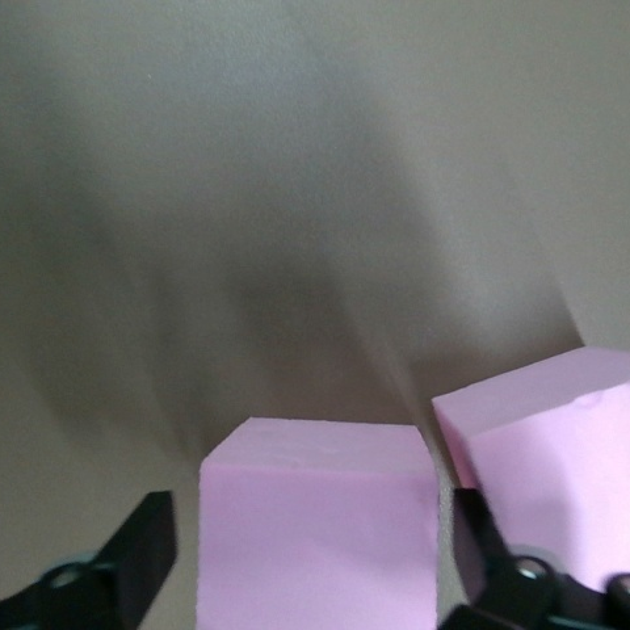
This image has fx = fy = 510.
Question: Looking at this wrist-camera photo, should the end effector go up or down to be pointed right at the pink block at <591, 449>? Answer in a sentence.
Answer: Going by the hand-eye camera, the hand must shift toward the pink block at <591, 449> up.

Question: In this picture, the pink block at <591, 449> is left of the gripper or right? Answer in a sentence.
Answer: Aligning the TCP with the pink block at <591, 449> requires a shift to the right.

